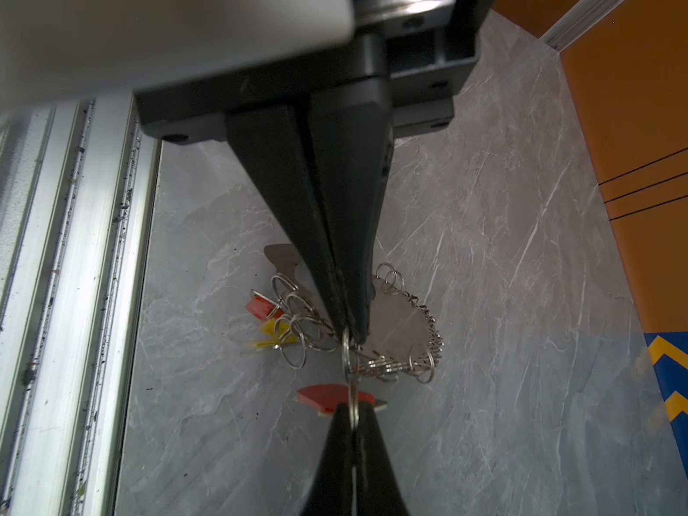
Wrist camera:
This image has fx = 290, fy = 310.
**From the camera, how far is pixel (600,247)? Use cm.**
48.8 cm.

**Which one's nearer, pixel (396,418) or pixel (654,25)?**
Pixel (396,418).

**How far apart are pixel (396,418) and pixel (600,247) in real space, point to point? Use cm.**
48.2 cm.

